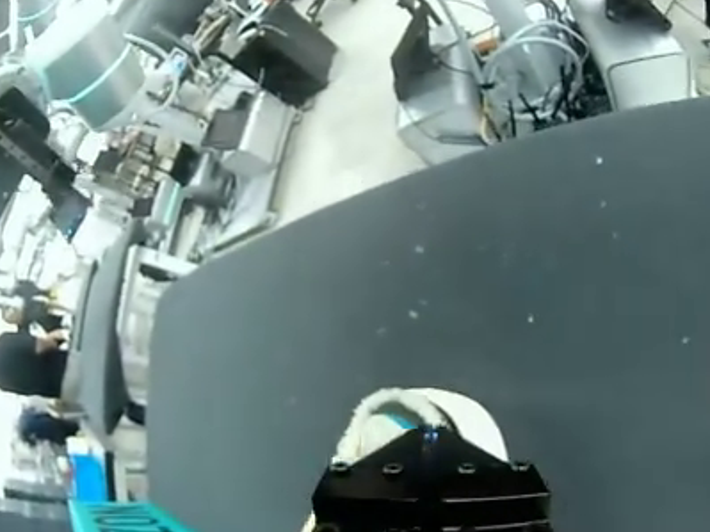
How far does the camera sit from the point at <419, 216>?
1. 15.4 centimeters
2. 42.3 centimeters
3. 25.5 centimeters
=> 3. 25.5 centimeters
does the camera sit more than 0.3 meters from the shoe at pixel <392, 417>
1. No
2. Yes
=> 1. No
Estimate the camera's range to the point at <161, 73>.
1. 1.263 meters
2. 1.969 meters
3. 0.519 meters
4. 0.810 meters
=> 2. 1.969 meters
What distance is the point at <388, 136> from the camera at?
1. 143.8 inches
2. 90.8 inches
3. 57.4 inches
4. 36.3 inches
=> 3. 57.4 inches
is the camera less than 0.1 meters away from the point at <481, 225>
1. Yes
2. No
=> 2. No
